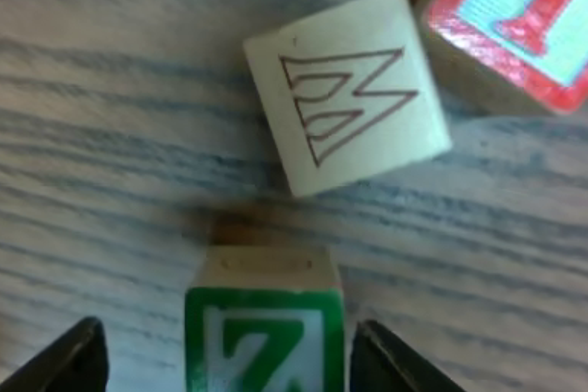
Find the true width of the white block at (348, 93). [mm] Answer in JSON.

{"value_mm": 29}

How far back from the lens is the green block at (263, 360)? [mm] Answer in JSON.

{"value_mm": 93}

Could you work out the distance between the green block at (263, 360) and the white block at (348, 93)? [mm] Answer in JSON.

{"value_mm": 52}

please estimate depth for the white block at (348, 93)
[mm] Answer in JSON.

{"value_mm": 86}

